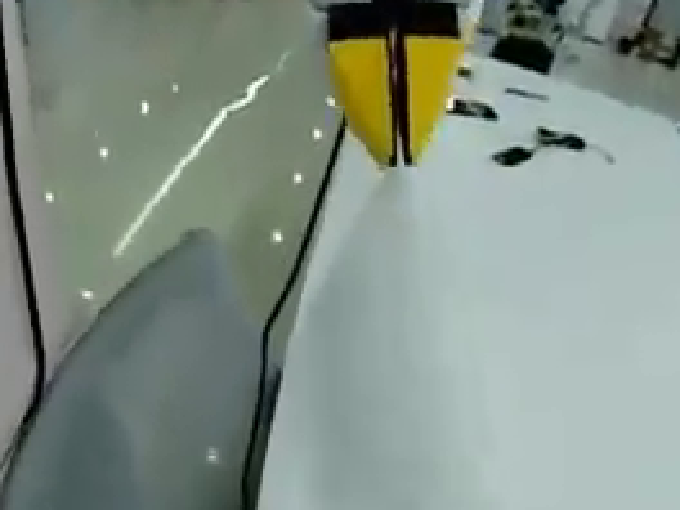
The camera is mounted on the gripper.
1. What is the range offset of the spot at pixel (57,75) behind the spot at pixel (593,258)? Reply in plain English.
Looks like 287.0 cm.
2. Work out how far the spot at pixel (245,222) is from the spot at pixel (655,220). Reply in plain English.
I get 196.8 cm.
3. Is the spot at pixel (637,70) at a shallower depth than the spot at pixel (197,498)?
No
